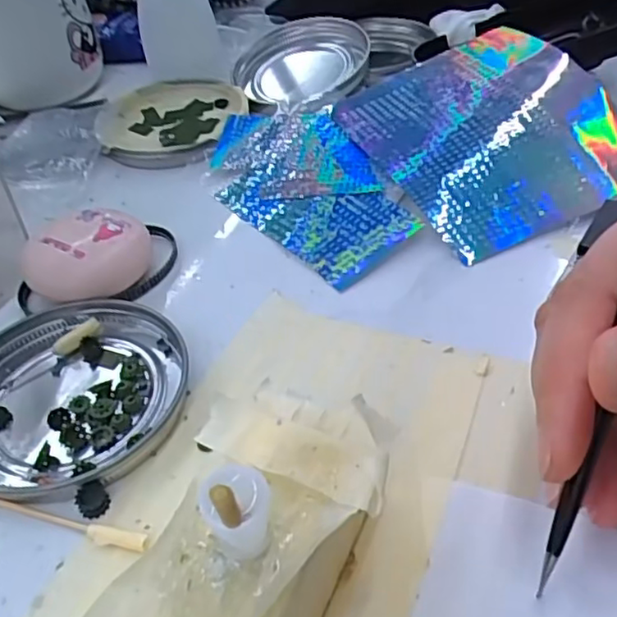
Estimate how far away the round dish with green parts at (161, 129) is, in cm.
35.4
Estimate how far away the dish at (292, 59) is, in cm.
36.6
